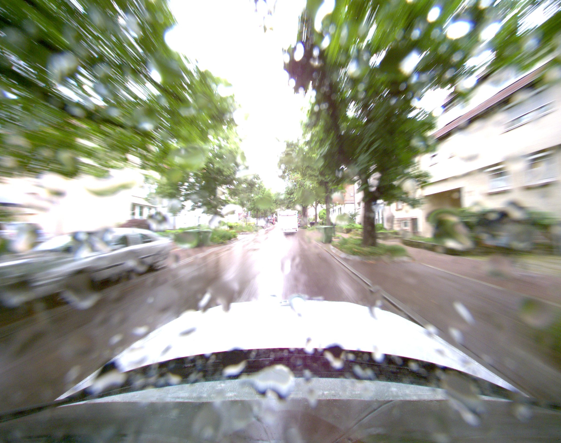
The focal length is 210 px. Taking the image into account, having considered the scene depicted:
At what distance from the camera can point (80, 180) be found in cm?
653

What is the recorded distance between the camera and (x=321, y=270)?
630cm

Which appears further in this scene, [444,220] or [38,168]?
[444,220]

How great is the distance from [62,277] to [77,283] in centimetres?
32

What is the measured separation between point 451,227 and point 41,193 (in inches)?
887

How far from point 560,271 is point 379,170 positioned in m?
5.59

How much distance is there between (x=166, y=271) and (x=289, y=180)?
28.4 meters

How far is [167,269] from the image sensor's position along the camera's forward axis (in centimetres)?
703

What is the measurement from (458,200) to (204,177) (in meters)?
19.1

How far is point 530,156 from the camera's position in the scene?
899 centimetres

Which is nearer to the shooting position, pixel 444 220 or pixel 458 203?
pixel 444 220

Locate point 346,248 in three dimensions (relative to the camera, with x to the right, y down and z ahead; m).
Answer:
(2.47, 1.10, 8.30)

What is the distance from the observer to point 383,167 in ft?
24.4

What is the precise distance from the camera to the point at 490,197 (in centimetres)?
1069

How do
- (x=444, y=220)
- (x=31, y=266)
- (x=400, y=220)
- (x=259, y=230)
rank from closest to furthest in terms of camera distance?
1. (x=31, y=266)
2. (x=444, y=220)
3. (x=400, y=220)
4. (x=259, y=230)

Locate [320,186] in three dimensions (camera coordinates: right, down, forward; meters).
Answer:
(3.07, -2.85, 17.98)

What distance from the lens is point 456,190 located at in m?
15.2

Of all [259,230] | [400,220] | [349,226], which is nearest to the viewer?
[400,220]

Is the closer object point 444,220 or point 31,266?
point 31,266

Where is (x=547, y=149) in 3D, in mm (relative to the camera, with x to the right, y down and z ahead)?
(10620, -2821, 8467)

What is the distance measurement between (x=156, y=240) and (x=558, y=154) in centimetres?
1526

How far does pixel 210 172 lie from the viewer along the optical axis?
572 inches

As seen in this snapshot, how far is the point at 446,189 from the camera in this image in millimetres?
13524
